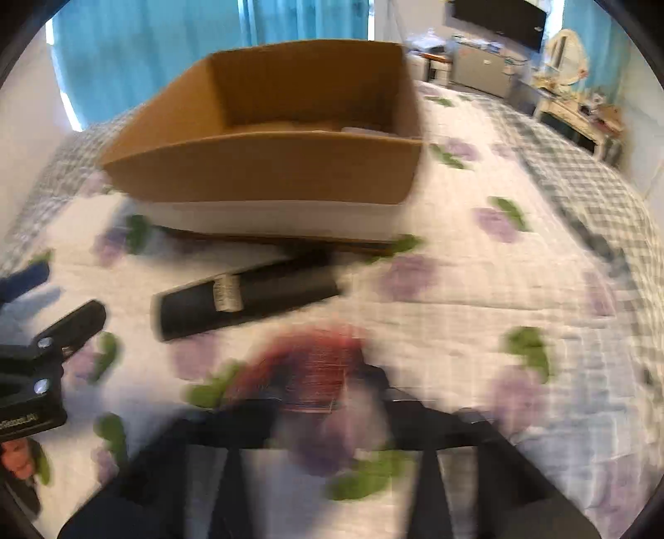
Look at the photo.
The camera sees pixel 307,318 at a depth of 177 millimetres.
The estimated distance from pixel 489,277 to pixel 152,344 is 253 millimetres.
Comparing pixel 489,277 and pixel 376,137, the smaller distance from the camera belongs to pixel 376,137.
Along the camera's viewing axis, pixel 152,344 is 160 millimetres out.
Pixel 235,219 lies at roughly 164 millimetres from the camera.
